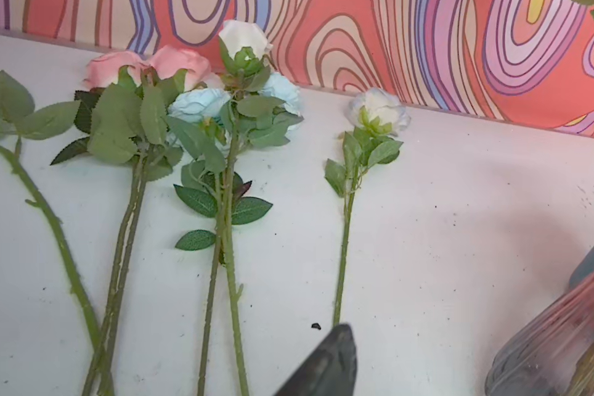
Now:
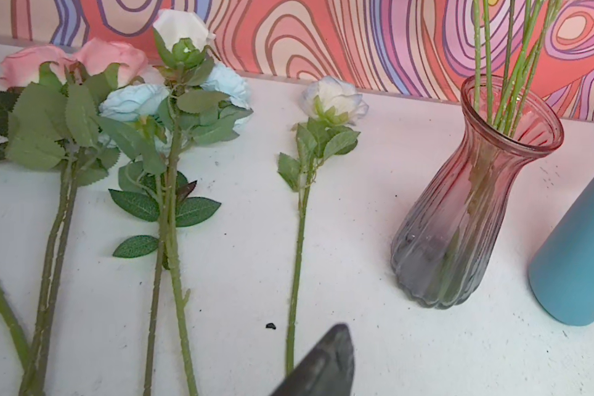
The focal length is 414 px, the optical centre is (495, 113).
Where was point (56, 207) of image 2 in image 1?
[128, 199]
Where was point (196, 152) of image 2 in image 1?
[251, 154]
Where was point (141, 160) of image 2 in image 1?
[203, 159]
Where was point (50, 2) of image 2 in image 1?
[129, 13]
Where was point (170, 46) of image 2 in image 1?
[233, 54]
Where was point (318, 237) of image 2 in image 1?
[362, 243]
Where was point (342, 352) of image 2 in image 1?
on the gripper
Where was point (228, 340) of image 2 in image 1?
[276, 337]
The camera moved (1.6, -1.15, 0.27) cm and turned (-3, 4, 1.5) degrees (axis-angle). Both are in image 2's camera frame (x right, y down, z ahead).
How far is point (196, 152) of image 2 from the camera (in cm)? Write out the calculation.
In image 1: (251, 154)
Lens distortion: small
Without the rotation = (251, 154) rotated by (3, -4, -1.5) degrees = (212, 141)
Shift in x = 212 − 196 = 16 px
Pixels from centre = 212 − 495 = -283 px
Depth = (focal length × move right − pixels from centre × move ahead) ÷ shift = (414 × 1.6 − (-283) × 0.27) ÷ 16 = (662.4 − (-76.41)) ÷ 16 = 738.81 ÷ 16 = 46.2 cm
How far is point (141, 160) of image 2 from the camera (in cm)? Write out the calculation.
In image 1: (203, 159)
Lens distortion: small
Without the rotation = (203, 159) rotated by (3, -4, -1.5) degrees = (160, 147)
Shift in x = 160 − 141 = 19 px
Pixels from centre = 160 − 495 = -335 px
Depth = (focal length × move right − pixels from centre × move ahead) ÷ shift = (414 × 1.6 − (-335) × 0.27) ÷ 19 = (662.4 − (-90.45)) ÷ 19 = 752.85 ÷ 19 = 39.6 cm
